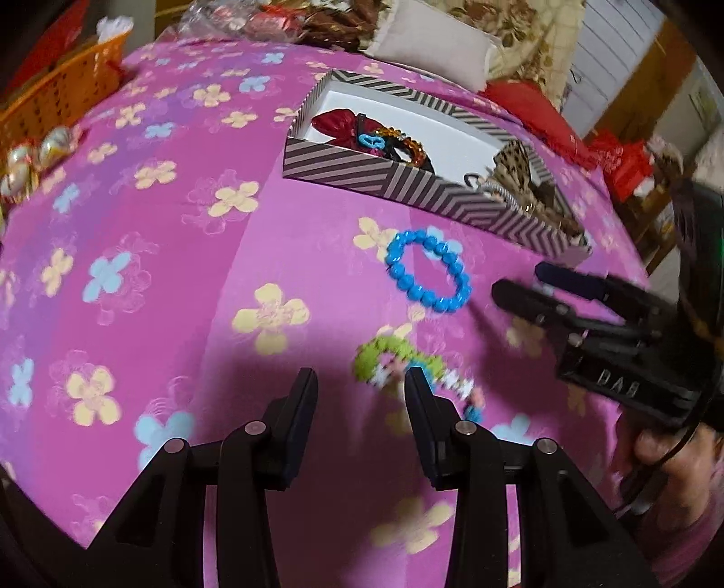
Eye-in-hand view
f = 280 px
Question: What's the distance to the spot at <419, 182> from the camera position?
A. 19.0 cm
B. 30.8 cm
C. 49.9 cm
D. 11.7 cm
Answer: A. 19.0 cm

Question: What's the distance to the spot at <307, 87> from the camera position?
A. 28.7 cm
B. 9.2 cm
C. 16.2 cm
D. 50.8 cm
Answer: A. 28.7 cm

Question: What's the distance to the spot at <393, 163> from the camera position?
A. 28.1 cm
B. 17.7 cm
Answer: B. 17.7 cm

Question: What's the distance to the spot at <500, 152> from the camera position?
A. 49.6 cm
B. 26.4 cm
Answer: B. 26.4 cm

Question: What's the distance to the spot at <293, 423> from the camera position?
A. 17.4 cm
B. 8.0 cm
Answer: B. 8.0 cm

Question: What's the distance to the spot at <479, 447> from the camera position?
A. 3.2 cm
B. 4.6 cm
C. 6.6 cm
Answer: C. 6.6 cm

